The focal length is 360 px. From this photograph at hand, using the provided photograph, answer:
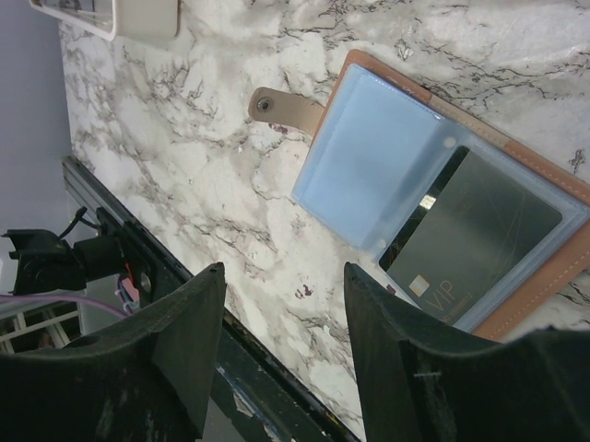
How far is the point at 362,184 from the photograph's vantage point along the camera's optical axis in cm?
21.5

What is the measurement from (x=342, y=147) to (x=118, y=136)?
1.291ft

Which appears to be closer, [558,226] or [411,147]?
[558,226]

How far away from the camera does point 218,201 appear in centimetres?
35.2

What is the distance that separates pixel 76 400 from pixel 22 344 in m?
2.888

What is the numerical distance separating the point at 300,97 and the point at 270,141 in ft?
0.159

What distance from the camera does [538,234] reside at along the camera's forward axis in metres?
0.153

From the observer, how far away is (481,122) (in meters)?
0.172

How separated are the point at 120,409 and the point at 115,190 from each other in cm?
55.1

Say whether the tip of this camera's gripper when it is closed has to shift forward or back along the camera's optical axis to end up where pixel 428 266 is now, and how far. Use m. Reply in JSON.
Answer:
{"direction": "forward", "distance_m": 0.045}

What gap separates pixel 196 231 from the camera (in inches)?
15.58

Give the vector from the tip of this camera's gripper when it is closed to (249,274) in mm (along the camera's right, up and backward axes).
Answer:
(-40, -29, -193)

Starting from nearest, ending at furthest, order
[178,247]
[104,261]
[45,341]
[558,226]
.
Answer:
[558,226] < [178,247] < [104,261] < [45,341]

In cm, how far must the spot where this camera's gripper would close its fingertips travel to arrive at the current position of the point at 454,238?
9.1

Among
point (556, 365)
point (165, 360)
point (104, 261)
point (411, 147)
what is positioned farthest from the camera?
point (104, 261)

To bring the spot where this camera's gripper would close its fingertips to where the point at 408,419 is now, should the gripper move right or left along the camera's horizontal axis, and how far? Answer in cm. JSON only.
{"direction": "right", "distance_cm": 2.6}

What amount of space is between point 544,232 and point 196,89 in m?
0.300

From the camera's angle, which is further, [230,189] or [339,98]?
[230,189]

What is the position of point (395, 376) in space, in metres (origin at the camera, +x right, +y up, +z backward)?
(0.018, -0.029, -0.068)

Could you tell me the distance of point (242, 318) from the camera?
369mm

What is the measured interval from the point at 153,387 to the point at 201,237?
0.327 metres

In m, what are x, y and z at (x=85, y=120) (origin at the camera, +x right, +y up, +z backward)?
(-0.341, 0.166, -0.573)

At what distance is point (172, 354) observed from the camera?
0.085 m

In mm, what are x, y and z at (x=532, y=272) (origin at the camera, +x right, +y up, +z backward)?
(107, -22, -162)

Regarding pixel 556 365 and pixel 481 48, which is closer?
pixel 556 365

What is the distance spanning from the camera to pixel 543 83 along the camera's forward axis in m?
0.153

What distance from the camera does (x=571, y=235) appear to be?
0.491 feet
